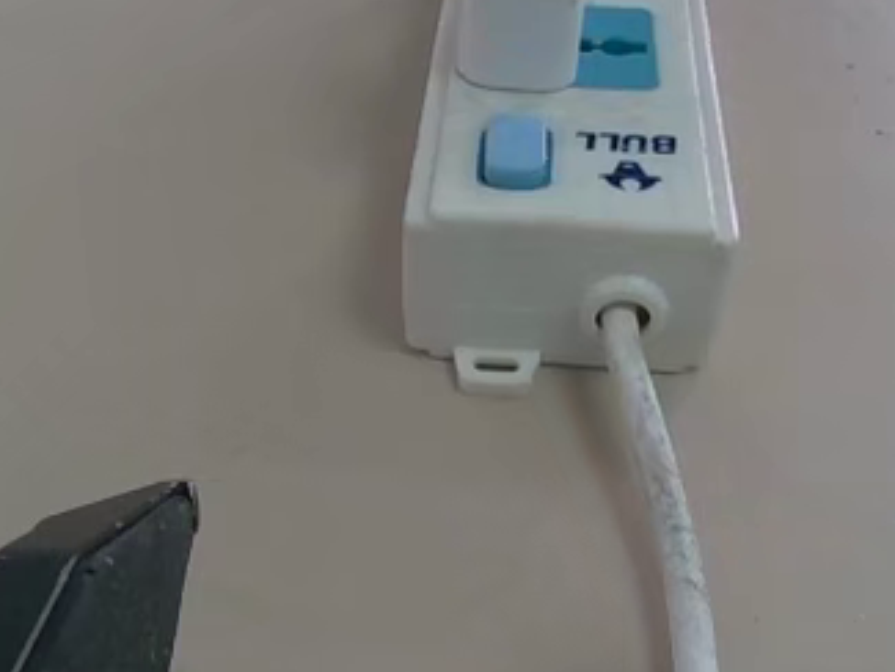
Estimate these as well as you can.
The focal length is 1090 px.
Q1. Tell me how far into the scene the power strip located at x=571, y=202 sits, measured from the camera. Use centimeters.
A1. It's about 18.2cm away.

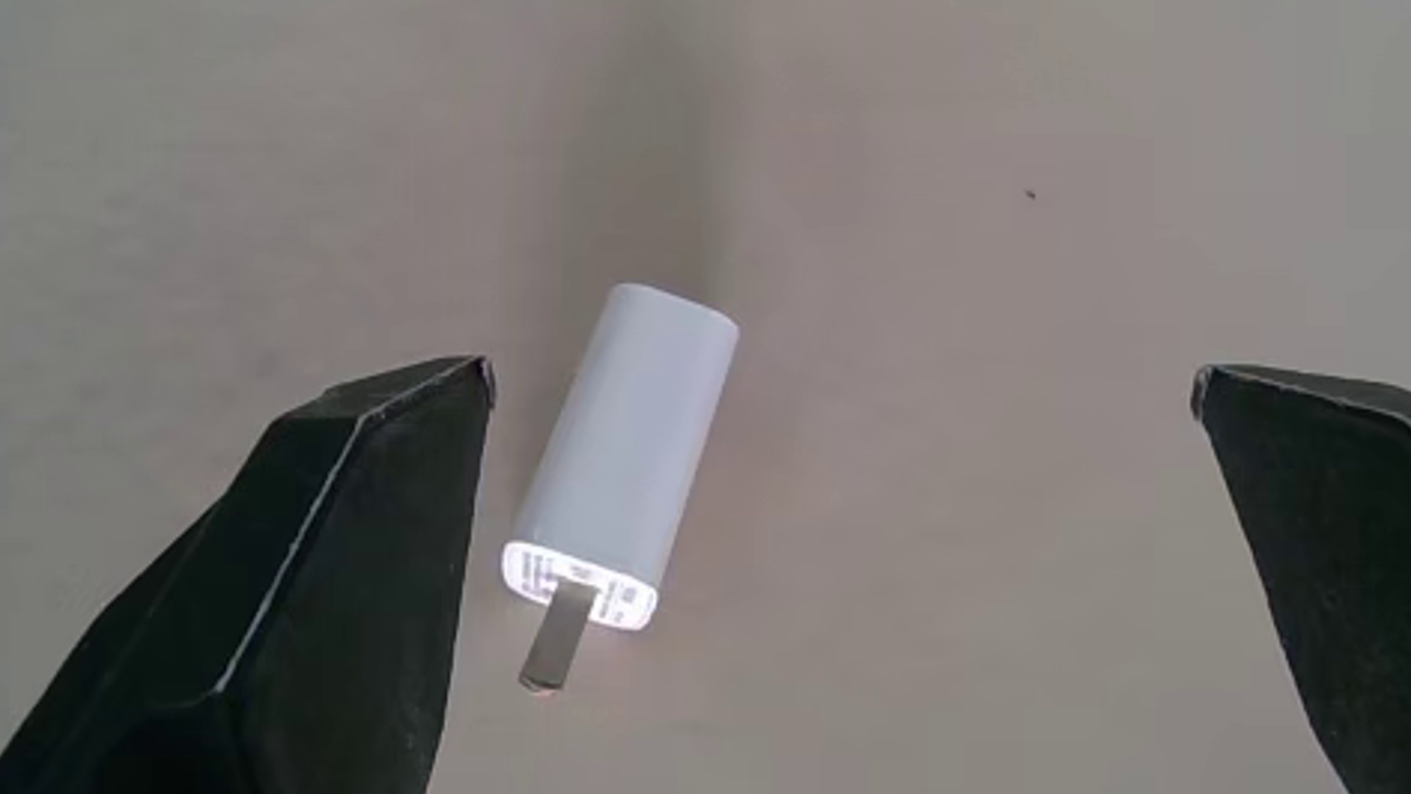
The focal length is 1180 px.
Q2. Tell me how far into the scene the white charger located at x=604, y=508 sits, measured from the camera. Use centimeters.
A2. It's about 18.5cm away.

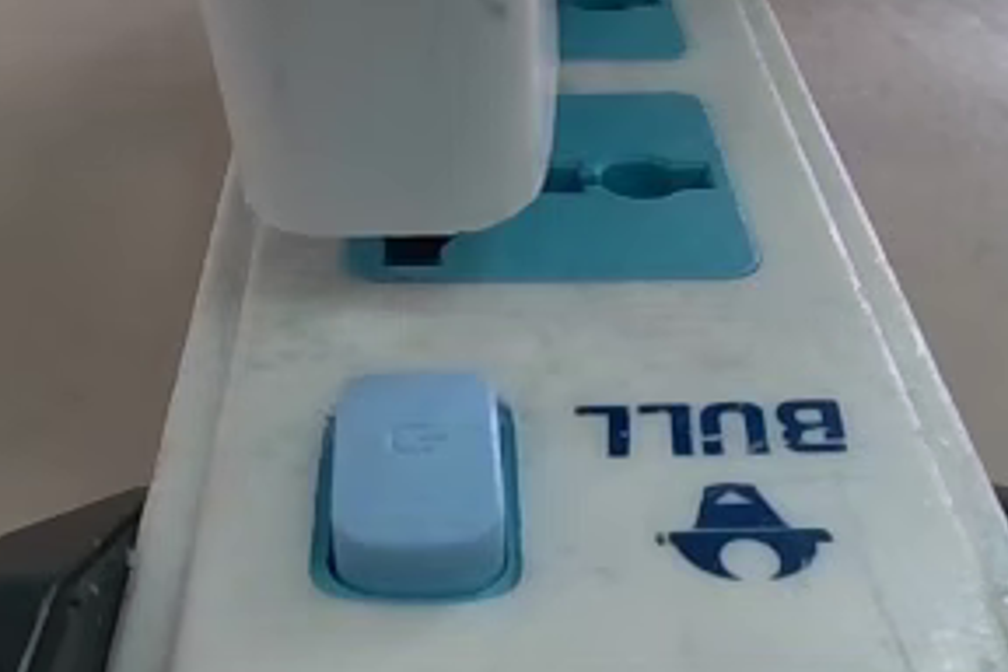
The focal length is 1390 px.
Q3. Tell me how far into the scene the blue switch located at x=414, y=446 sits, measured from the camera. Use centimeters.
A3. It's about 8.7cm away.

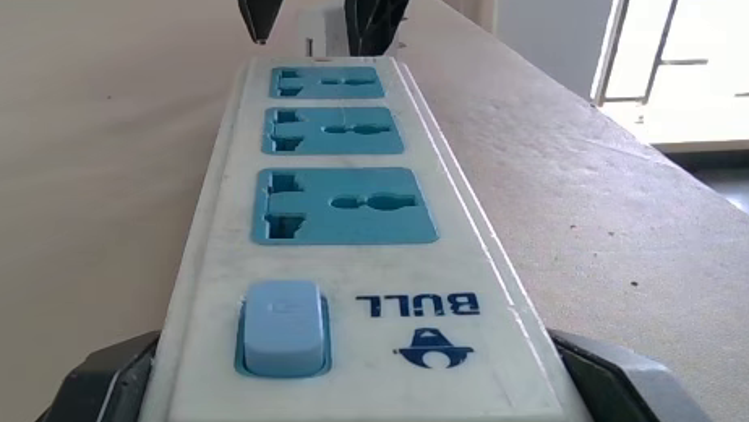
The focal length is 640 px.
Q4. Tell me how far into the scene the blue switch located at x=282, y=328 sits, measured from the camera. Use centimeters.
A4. It's about 8.5cm away.

